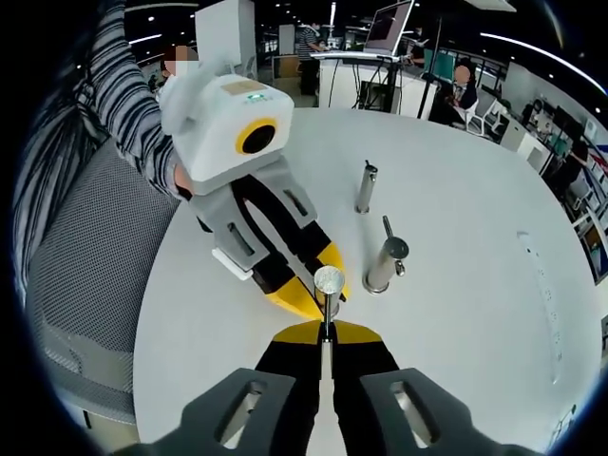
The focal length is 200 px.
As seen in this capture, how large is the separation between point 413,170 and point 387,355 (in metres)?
0.32

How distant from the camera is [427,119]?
1612 mm

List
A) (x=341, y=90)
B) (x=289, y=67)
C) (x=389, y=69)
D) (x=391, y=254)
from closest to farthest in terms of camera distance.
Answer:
(x=391, y=254) → (x=389, y=69) → (x=341, y=90) → (x=289, y=67)

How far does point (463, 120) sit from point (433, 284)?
237.6 centimetres

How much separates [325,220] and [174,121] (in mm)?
187

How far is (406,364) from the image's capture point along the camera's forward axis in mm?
137

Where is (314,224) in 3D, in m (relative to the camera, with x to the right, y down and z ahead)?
(-0.001, -0.006, 0.159)

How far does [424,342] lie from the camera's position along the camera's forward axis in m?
0.15

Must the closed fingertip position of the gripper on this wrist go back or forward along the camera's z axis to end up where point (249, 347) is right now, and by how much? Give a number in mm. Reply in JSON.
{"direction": "forward", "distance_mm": 23}

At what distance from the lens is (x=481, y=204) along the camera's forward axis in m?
0.26

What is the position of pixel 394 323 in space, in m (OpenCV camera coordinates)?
(0.072, 0.084, 0.162)

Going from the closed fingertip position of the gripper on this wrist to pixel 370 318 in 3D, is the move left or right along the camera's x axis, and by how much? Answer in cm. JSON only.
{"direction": "right", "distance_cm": 4.5}

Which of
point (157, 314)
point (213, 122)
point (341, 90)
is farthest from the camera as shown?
point (341, 90)

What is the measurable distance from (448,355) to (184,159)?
0.27 meters

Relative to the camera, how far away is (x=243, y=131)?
0.294 feet

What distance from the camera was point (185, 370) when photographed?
125mm

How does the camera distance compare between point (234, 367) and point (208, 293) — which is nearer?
point (234, 367)

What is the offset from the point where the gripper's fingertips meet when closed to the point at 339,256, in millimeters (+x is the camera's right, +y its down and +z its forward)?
(14, -42, 34)

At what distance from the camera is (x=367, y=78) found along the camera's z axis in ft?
4.64

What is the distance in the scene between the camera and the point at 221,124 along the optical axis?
79 mm

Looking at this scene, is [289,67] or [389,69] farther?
[289,67]

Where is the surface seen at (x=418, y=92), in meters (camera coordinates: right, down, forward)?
(0.959, -1.317, 1.363)

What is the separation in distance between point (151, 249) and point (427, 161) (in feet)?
1.60

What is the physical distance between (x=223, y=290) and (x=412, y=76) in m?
2.35

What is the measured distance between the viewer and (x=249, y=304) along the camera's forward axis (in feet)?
0.57

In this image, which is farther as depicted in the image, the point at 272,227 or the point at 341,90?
the point at 341,90

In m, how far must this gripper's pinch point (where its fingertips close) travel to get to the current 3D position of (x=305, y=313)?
0.01
